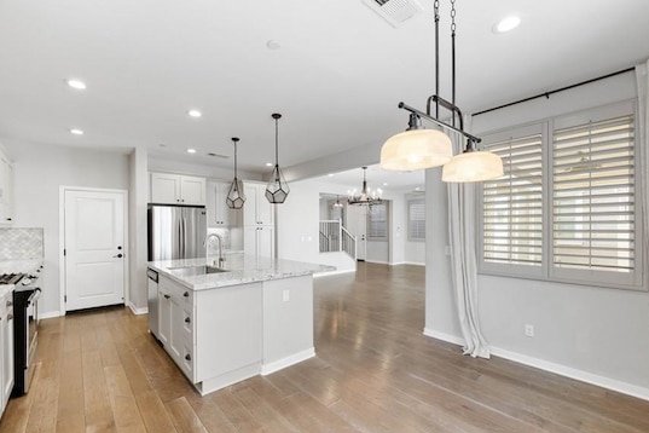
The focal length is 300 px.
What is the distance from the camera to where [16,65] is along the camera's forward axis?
231cm

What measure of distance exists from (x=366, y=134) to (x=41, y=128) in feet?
13.9

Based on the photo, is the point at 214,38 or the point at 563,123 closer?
the point at 214,38

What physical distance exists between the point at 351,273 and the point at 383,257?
2754 millimetres

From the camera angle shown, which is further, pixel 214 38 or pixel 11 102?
pixel 11 102

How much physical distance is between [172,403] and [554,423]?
9.17ft

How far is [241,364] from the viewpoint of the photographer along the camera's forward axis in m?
2.62

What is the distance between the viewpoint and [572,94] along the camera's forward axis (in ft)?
9.63

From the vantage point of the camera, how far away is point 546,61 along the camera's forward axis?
8.20 feet

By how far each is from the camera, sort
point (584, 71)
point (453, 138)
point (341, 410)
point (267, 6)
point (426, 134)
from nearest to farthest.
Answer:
1. point (426, 134)
2. point (267, 6)
3. point (341, 410)
4. point (584, 71)
5. point (453, 138)

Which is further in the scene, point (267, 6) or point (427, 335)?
point (427, 335)

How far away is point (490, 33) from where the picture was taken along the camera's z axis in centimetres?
214

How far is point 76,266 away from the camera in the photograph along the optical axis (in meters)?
4.60

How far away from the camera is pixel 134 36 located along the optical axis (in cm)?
203

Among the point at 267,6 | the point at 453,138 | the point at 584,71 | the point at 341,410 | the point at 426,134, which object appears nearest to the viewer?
the point at 426,134

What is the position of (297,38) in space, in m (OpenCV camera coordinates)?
(-0.19, -1.21, 2.12)

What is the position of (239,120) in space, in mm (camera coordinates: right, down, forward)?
(-1028, -1145, 3657)

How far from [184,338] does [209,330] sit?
339 mm

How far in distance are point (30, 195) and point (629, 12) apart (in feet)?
22.0

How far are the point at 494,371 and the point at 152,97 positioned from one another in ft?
13.9

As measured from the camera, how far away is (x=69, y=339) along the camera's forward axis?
3.49 metres

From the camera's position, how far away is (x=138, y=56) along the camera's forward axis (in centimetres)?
225

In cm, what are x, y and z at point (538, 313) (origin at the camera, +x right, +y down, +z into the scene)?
(209, 97, 306)
